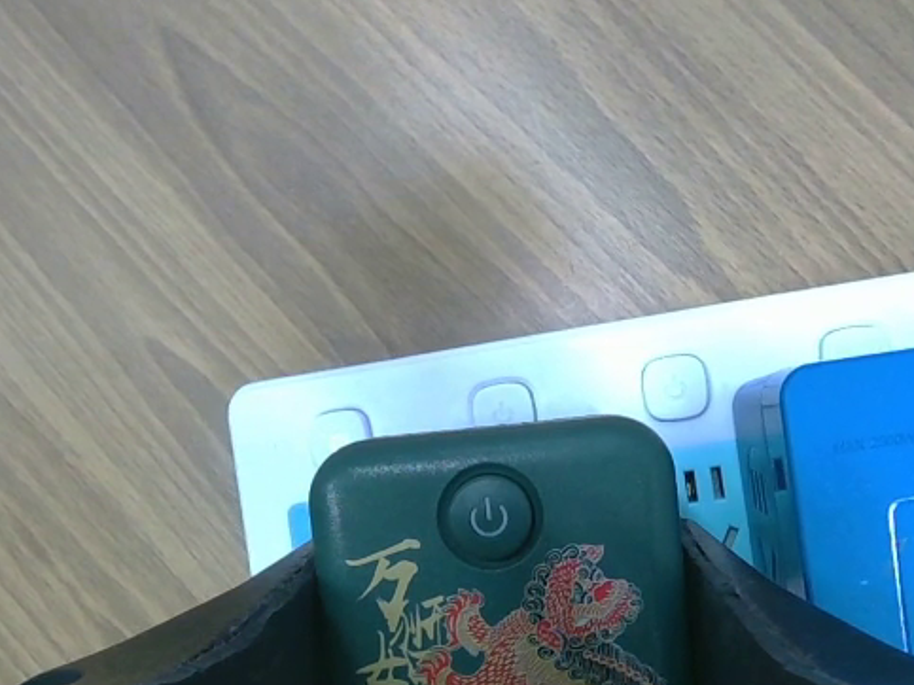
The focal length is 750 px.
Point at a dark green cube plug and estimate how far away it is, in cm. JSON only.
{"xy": [502, 578], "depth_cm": 11.0}
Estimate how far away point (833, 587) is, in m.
0.117
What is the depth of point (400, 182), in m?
0.217
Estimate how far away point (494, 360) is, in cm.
18.4
